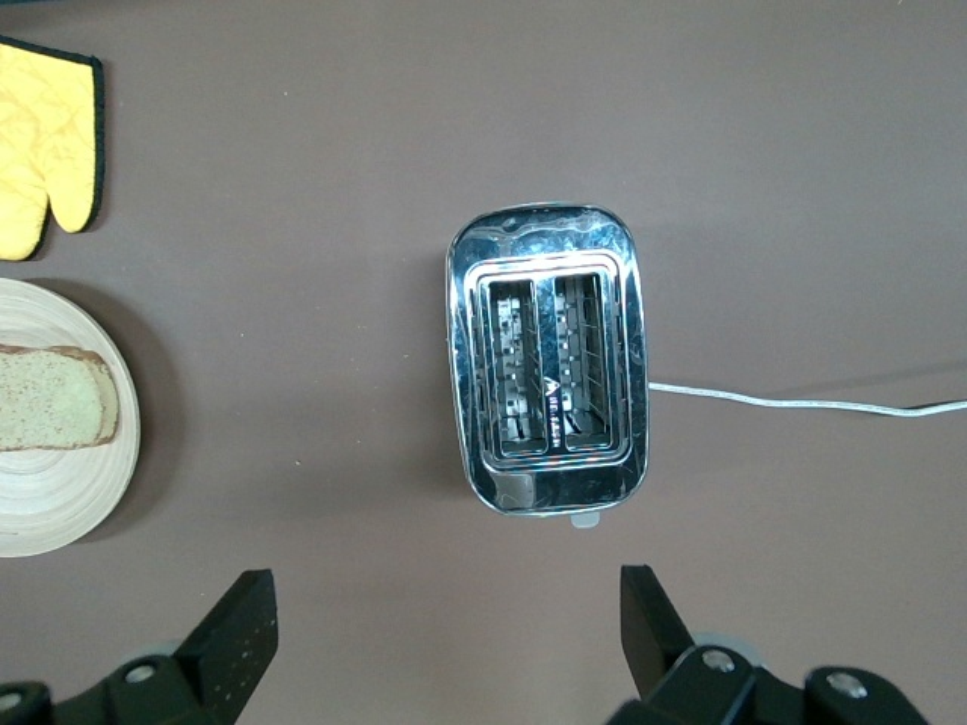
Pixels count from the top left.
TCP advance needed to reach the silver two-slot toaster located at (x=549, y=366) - 30.0cm
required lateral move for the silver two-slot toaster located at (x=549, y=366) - right
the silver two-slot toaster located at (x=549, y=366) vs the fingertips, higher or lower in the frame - higher
